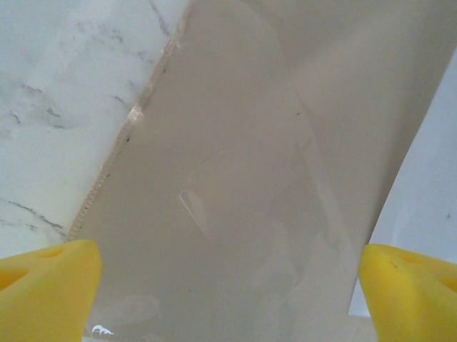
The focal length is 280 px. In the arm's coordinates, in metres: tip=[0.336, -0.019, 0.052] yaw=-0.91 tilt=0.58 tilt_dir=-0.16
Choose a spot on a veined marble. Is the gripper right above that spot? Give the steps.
Veined marble: pixel (78, 58)
Where the gripper would land: (193, 221)
Gap right in the image ≈ -0.044 m
Gap up in the image ≈ 0.069 m
Image right, in the arm's axes = (cos(yaw), sin(yaw)) = (cos(-0.91), sin(-0.91)) = (0.614, -0.790)
Image up, in the arm's axes = (-sin(yaw), cos(yaw)) = (0.790, 0.614)
Move = gap right × image right + gap up × image up = -0.044 × (0.614, -0.790) + 0.069 × (0.790, 0.614) = (0.027, 0.077) m
Goal = tip + move = (0.336, -0.019) + (0.027, 0.077) = (0.363, 0.058) m
Length of the move = √(0.027² + 0.077²) = 0.082 m
Lined up (within 0.02 m)? 0.082 ≥ 0.02, so no
